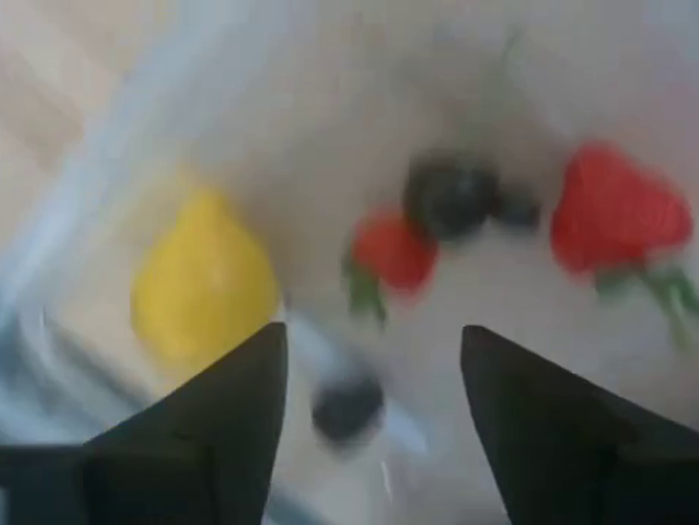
The yellow lemon sits 0.057m from the gripper's fingertips.
From the fingertips, the distance to the tupperware comes to 0.149m.
Relative to my fingers, the dark berry is on my right.
Moving straight along its axis, the tool tip reaches the level of the dark berry after 0.037m.
